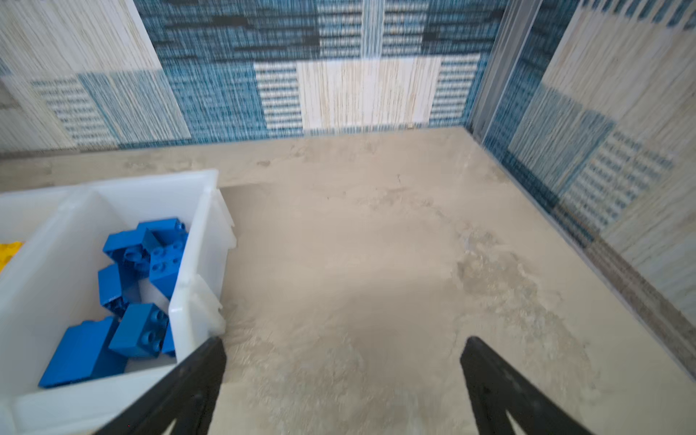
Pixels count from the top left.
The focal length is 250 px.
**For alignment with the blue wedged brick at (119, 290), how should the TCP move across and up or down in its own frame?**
You'd move 19.1 centimeters left and 6.2 centimeters down.

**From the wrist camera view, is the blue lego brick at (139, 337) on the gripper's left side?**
yes

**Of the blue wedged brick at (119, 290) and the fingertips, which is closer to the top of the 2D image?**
The blue wedged brick at (119, 290) is nearer the top of the 2D image than the fingertips.

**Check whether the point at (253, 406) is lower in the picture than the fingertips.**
Yes.

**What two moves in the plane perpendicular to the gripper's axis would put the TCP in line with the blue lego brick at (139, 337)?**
Go 15.6 centimeters left and 7.6 centimeters down.

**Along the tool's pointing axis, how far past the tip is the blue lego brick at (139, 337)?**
Approx. 6.7 centimeters.

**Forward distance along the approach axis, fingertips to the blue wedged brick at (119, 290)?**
Something like 10.0 centimeters.

